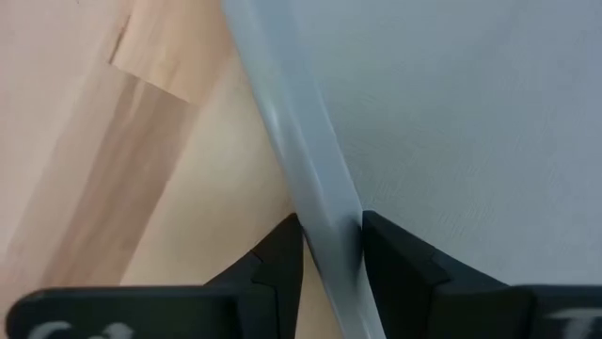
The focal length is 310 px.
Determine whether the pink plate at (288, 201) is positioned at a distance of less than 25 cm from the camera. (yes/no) I don't see any pink plate in this image.
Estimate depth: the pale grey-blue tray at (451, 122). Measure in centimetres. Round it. approx. 11 cm
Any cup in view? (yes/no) no
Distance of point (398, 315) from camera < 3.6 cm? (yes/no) no
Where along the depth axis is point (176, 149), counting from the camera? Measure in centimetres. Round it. approx. 12 cm
